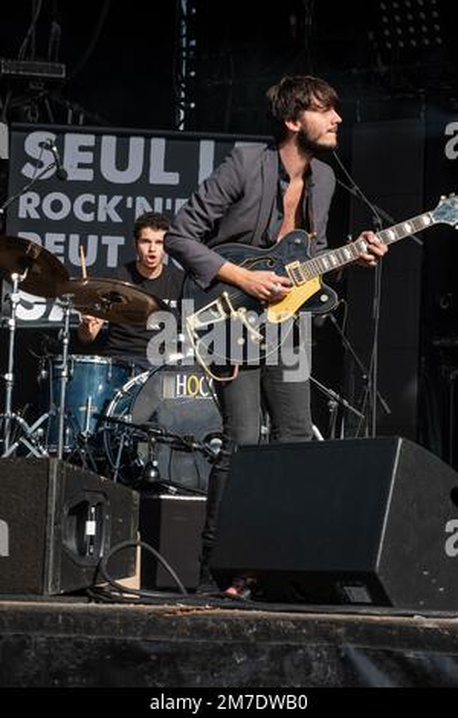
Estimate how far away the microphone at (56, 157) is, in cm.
696.7
